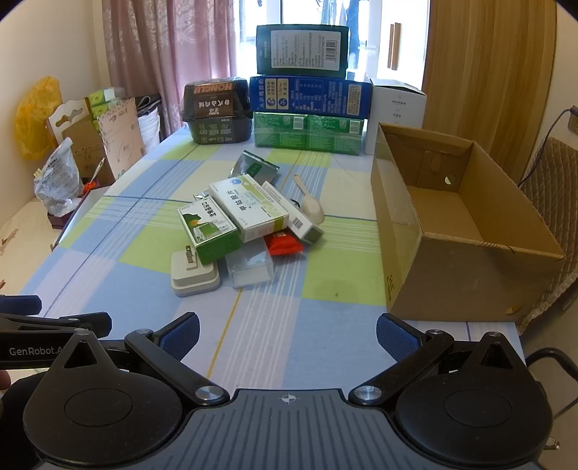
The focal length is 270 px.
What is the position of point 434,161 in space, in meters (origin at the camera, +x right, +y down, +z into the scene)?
(0.307, -0.172, 0.424)

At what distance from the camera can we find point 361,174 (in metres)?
0.512

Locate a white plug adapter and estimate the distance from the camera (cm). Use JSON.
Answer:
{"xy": [195, 277], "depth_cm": 30.0}

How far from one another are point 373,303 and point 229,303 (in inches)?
6.56

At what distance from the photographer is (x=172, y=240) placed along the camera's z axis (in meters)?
0.379

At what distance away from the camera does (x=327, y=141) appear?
0.569 metres

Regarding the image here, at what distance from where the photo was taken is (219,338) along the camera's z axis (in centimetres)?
27.2

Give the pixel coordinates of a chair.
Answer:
[553, 181]

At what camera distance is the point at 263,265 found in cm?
32.3

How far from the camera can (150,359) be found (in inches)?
2.80

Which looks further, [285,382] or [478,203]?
[478,203]

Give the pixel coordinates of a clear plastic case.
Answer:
[249,268]

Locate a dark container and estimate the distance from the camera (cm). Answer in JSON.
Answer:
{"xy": [217, 112], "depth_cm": 58.8}

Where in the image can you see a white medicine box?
(249,208)

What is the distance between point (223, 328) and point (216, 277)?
0.203 feet

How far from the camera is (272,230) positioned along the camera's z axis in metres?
0.330

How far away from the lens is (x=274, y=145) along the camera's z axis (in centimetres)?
60.2

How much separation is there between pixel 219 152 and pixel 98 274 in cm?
41.3

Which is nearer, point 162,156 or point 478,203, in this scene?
point 478,203

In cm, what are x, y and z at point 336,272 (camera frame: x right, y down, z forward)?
(8.3, 2.5, 33.8)

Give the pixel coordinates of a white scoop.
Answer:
[313,206]

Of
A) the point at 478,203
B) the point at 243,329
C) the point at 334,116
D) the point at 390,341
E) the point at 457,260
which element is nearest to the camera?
the point at 390,341

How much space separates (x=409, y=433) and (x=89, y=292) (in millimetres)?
376
